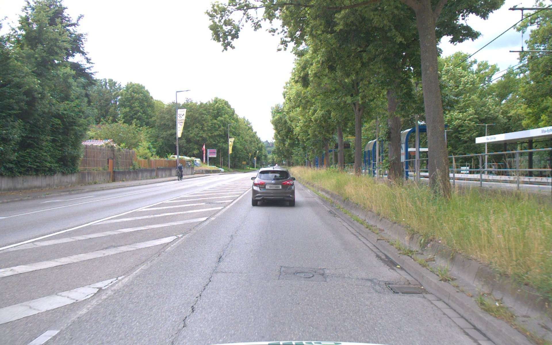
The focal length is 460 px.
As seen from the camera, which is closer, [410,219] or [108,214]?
[410,219]

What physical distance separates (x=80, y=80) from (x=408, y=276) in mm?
29919

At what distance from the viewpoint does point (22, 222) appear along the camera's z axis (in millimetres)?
12053

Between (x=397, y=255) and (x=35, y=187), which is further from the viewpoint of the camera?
(x=35, y=187)

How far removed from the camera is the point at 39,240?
9.27 metres

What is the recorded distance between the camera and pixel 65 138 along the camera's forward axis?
28305 millimetres

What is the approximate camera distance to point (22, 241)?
914cm

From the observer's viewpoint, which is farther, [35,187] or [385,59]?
[35,187]

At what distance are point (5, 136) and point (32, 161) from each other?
3563 mm

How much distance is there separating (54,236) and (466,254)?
26.9 ft

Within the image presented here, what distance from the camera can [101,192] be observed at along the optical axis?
1043 inches

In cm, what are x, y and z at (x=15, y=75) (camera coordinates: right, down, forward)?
(-1273, -432, 2232)

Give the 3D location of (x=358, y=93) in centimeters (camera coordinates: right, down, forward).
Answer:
(454, -424, 2696)

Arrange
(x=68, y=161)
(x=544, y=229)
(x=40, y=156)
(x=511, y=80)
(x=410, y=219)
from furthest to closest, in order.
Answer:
1. (x=511, y=80)
2. (x=68, y=161)
3. (x=40, y=156)
4. (x=410, y=219)
5. (x=544, y=229)

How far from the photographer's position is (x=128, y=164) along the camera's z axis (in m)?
43.3

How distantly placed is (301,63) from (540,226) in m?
17.1

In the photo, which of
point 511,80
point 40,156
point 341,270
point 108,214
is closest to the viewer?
point 341,270

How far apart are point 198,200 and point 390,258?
14105 millimetres

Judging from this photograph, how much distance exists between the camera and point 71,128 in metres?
28.2

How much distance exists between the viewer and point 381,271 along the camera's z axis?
22.8 ft

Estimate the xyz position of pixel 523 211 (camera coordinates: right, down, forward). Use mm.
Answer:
(3354, 548, 6393)

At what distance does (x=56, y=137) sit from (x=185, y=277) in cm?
2426

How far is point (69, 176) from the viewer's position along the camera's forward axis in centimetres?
3055
